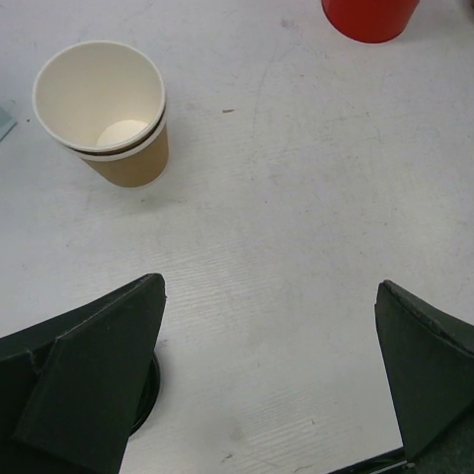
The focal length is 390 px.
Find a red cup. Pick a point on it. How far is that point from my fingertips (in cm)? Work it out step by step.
Where the fingertips would meet: pixel (268, 286), depth ≈ 14.9 cm
Red cup: pixel (365, 20), depth ≈ 40.6 cm
Forward = object depth - fingertip depth = 40.6 - 14.9 = 25.7 cm
Right of the fingertips ≈ 9.4 cm
Down from the fingertips ≈ -25.0 cm
Total distance = √(forward² + right² + down²) = √(25.7² + 9.4² + (-25.0)²) = 37.1 cm
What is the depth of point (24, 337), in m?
0.086
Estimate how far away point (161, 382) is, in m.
0.322
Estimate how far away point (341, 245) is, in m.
0.372
